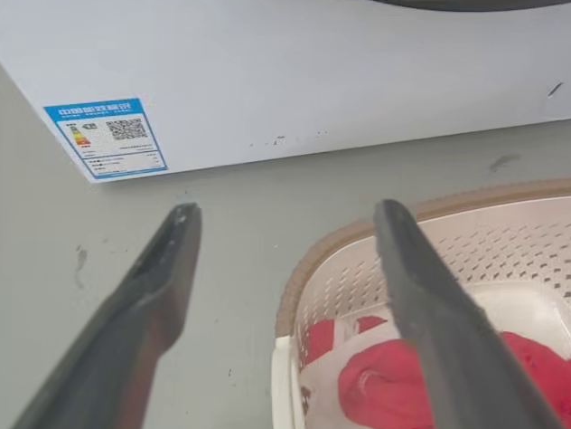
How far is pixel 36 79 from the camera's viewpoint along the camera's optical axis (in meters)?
0.301

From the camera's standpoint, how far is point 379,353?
0.293m

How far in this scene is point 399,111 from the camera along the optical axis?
40.8 cm

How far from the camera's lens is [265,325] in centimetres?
40.2

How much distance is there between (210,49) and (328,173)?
0.677ft

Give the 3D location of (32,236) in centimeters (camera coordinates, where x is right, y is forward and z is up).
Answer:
(-24.5, 43.9, -2.1)

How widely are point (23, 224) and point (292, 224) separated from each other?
26.6 cm

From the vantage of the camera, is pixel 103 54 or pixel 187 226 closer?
pixel 187 226

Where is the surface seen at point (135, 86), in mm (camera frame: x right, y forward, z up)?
(-109, 321, 93)

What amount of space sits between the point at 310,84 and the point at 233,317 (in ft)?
0.699

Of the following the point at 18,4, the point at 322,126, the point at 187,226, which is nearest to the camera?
the point at 187,226

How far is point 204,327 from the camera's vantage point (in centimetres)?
40.1

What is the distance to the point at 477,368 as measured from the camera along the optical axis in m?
0.065

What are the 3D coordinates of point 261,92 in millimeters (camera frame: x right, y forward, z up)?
(-19, 351, 97)

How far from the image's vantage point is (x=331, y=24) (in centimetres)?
30.0

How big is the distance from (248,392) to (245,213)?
166 millimetres

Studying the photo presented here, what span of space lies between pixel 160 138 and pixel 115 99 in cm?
5.7

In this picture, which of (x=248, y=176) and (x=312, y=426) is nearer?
(x=312, y=426)

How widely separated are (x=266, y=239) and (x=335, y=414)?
0.180 m

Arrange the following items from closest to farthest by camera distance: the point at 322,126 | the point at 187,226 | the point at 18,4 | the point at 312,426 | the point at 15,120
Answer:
1. the point at 187,226
2. the point at 18,4
3. the point at 312,426
4. the point at 322,126
5. the point at 15,120

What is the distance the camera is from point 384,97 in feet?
1.258

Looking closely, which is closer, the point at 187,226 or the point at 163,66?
the point at 187,226

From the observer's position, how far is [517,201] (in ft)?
0.969
